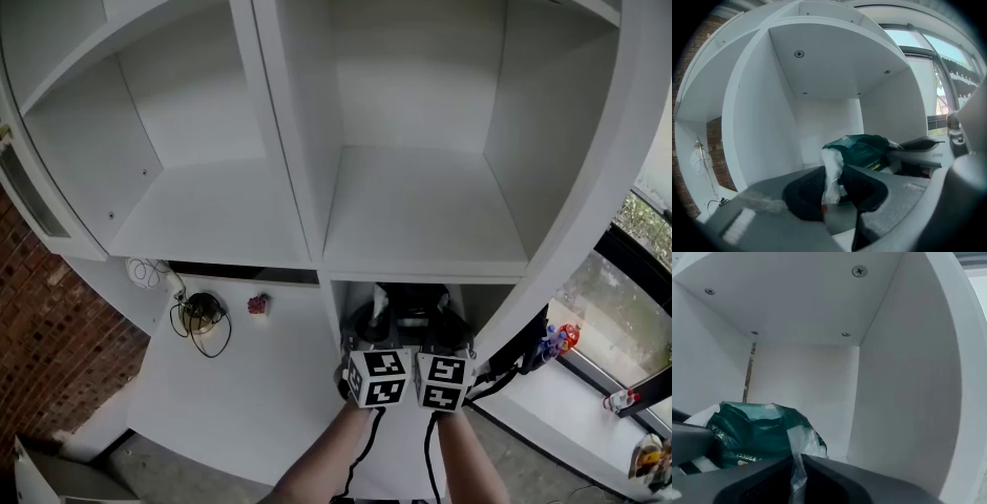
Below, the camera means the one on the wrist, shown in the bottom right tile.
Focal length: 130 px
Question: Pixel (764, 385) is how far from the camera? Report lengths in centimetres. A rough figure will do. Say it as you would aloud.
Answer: Twenty-seven centimetres

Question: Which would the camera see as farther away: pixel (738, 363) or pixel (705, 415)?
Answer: Pixel (738, 363)

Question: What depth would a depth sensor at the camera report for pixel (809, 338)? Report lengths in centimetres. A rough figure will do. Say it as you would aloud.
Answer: Twenty-six centimetres

